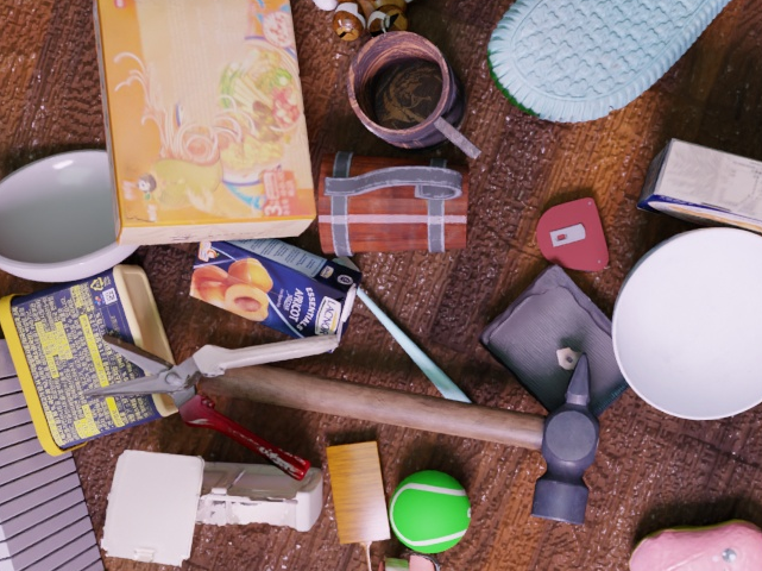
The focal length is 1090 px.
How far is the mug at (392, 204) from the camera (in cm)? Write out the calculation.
Edges: (317, 204), (467, 204)
Physical span ≈ 11.5 cm
Span in the image = 467 - 317 = 150 px
Distance = focal length * physical span / span in the image = 1090 * 11.5 / 150 = 83.6 cm
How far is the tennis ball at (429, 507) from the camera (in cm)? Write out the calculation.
Edges: (429, 469), (429, 554)
Physical span ≈ 6.8 cm
Span in the image = 554 - 469 = 85 px
Distance = focal length * physical span / span in the image = 1090 * 6.8 / 85 = 87.2 cm
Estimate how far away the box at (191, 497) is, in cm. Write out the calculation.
Edges: (107, 498), (319, 518)
Physical span ≈ 16.2 cm
Span in the image = sqrt((319 - 107)^2 + (518 - 498)^2) = 213 px
Distance = focal length * physical span / span in the image = 1090 * 16.2 / 213 = 82.9 cm
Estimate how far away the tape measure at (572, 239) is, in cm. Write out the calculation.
Edges: (583, 197), (583, 271)
Physical span ≈ 5.9 cm
Span in the image = 271 - 197 = 74 px
Distance = focal length * physical span / span in the image = 1090 * 5.9 / 74 = 86.9 cm
